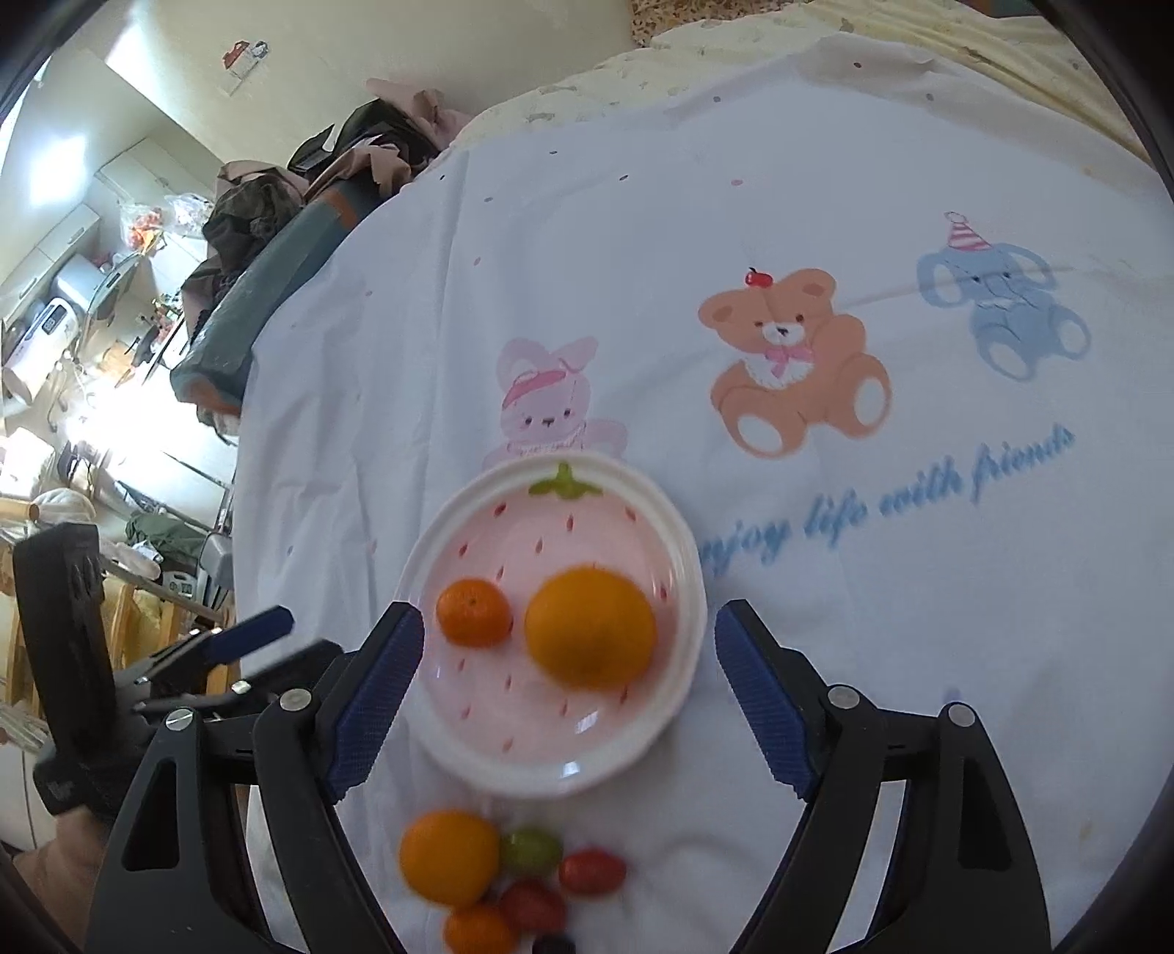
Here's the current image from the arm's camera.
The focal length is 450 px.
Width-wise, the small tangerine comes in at 46 millimetres.
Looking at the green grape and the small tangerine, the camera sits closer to the green grape.
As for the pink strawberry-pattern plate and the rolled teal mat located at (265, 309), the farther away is the rolled teal mat.
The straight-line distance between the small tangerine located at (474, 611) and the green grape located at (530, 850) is 141 millimetres.
